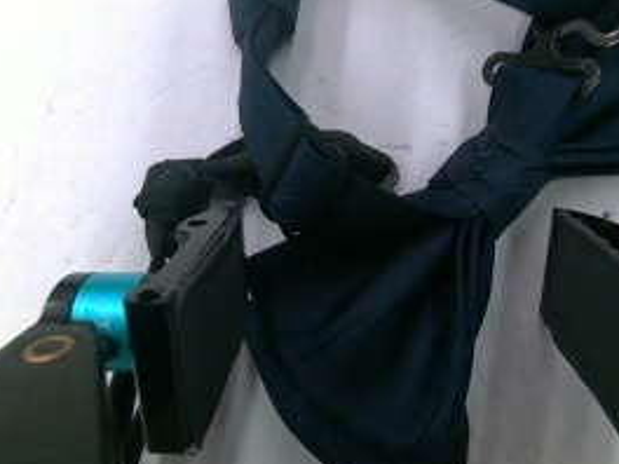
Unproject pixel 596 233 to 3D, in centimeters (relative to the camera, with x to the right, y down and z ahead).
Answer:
(4.6, 0.0, 7.8)

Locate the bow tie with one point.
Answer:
[378, 289]

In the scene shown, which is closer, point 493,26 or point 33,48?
point 493,26

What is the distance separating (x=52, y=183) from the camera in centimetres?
13.5

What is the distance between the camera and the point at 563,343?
0.281 ft

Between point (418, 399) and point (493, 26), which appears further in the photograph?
point (493, 26)

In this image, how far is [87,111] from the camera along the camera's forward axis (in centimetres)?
13.5

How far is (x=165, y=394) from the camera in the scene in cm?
6.8

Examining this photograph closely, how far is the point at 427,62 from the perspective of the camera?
0.116 metres

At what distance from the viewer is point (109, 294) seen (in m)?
0.078

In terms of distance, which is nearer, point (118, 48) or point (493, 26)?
point (493, 26)

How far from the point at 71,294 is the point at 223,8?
8.4 cm

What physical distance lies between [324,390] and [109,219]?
77 millimetres

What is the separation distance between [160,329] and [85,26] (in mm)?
106

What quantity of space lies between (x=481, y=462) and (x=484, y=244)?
0.175ft

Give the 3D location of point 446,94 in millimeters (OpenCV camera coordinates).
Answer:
(32, -32, 114)

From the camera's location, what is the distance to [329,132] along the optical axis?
9.7 centimetres

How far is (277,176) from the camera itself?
3.10 inches
